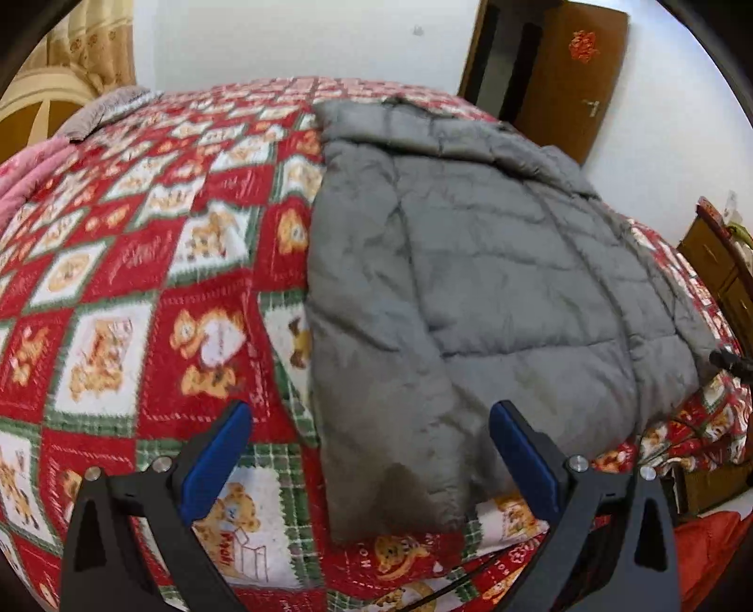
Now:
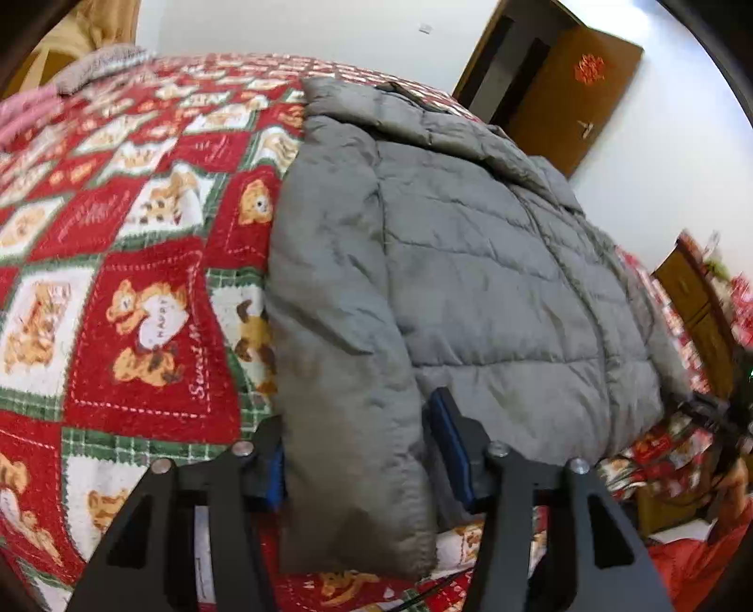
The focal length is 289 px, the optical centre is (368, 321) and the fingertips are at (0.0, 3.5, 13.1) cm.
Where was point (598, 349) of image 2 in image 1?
[618, 329]
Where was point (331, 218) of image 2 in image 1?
[358, 238]
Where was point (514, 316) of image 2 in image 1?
[532, 308]
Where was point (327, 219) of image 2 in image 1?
[355, 240]
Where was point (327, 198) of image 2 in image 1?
[353, 221]
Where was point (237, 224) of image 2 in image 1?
[278, 253]
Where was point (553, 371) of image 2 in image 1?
[574, 354]
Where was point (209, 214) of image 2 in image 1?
[251, 247]
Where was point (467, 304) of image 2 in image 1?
[487, 301]
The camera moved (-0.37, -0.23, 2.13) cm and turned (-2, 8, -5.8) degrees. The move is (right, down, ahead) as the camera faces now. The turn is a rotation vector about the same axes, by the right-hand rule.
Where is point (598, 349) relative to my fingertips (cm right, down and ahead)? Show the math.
Same point in image 1: (618, 329)
Lens distortion: too large to triangulate
Estimated depth ≈ 17.1 cm
Right of the camera ≈ 17.9 cm
Down from the camera ≈ 2.2 cm
Offset = (right, down, depth) − fingertips = (17.9, 2.2, 17.1) − (0.0, 3.5, 13.1) = (17.9, -1.3, 4.0) cm
Between the fingers? no
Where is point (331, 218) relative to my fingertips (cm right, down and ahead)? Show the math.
Same point in image 1: (358, 238)
Lens distortion: small
With the camera's turn undone = (358, 238) rotated by (2, -8, 5.8) degrees = (326, 223)
Parallax in x = 326 − 331 = -5 px, too small to triangulate
Estimated depth ≈ 13.8 cm
Right of the camera ≈ -1.9 cm
Down from the camera ≈ -5.2 cm
Offset = (right, down, depth) − fingertips = (-1.9, -5.2, 13.8) − (0.0, 3.5, 13.1) = (-1.9, -8.7, 0.7) cm
Between the fingers? no
